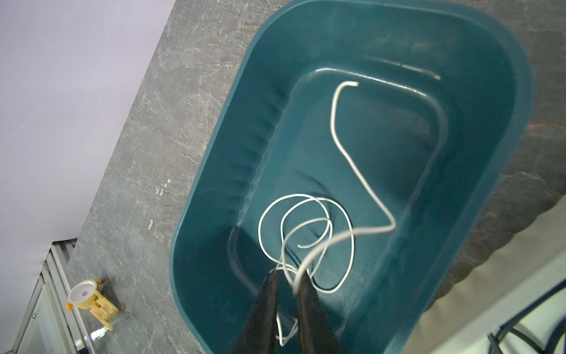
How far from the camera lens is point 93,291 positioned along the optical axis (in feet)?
0.996

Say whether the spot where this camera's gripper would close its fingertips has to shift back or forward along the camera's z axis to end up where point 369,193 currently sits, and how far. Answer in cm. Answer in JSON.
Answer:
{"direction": "forward", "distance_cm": 6.7}

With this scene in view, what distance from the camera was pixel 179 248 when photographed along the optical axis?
0.171 meters

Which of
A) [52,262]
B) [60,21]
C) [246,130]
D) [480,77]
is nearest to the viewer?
[480,77]

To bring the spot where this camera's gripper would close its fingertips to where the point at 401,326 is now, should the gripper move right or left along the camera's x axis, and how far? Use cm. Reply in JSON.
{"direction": "right", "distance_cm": 5.6}

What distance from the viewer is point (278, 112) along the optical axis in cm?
19.9

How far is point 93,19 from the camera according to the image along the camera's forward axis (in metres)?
0.305

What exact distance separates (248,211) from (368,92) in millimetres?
155

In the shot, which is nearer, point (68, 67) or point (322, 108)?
point (322, 108)

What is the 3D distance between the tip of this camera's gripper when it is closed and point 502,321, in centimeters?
9.0

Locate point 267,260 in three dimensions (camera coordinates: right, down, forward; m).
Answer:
(-0.019, 0.083, 0.197)

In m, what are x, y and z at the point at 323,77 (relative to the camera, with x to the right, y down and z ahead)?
(0.035, -0.081, 0.186)

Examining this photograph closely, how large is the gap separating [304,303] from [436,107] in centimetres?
15.3

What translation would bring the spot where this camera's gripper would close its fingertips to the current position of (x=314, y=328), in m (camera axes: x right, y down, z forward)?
(0.010, -0.004, -0.033)

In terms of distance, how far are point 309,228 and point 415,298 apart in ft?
0.315

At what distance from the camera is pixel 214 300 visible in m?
0.174

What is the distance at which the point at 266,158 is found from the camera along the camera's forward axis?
0.206 metres

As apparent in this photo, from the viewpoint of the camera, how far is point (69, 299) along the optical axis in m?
0.293

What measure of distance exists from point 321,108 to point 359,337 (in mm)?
170

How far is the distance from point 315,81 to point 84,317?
518 millimetres

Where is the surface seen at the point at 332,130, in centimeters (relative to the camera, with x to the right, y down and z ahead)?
(4.3, -3.4, 18.0)

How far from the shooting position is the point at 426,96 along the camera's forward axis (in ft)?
0.481

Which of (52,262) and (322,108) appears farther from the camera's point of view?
(52,262)

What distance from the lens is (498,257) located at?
0.111 meters

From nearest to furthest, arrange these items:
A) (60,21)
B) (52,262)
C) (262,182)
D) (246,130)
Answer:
1. (246,130)
2. (262,182)
3. (60,21)
4. (52,262)

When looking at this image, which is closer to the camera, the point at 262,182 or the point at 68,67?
the point at 262,182

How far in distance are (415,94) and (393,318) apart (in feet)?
0.464
